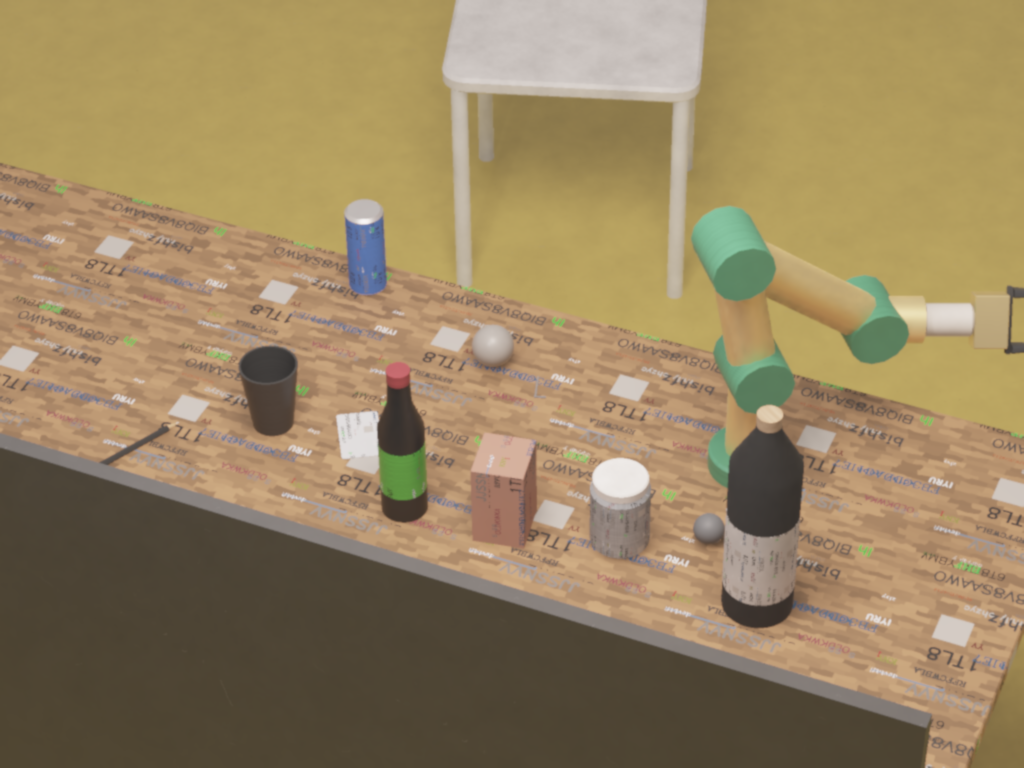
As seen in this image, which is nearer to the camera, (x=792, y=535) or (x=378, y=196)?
(x=792, y=535)

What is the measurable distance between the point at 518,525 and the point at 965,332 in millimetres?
632

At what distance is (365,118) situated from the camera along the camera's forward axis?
5332 millimetres

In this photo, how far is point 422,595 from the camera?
2.85 metres

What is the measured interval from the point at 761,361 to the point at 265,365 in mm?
666

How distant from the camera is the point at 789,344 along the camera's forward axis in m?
4.81

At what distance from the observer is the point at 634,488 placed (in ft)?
10.98

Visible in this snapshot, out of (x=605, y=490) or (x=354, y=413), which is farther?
(x=354, y=413)

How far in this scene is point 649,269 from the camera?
16.312ft

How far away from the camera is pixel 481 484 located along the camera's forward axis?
132.65 inches

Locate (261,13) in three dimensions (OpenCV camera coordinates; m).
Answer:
(-0.514, -0.761, 5.611)

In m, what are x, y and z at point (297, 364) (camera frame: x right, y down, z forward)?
(-0.278, -0.025, 3.542)

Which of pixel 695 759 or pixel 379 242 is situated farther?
pixel 379 242

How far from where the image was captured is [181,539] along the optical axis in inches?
116.42

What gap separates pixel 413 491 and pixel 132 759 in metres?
0.48

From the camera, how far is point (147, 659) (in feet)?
10.24

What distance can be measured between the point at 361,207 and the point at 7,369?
527 mm
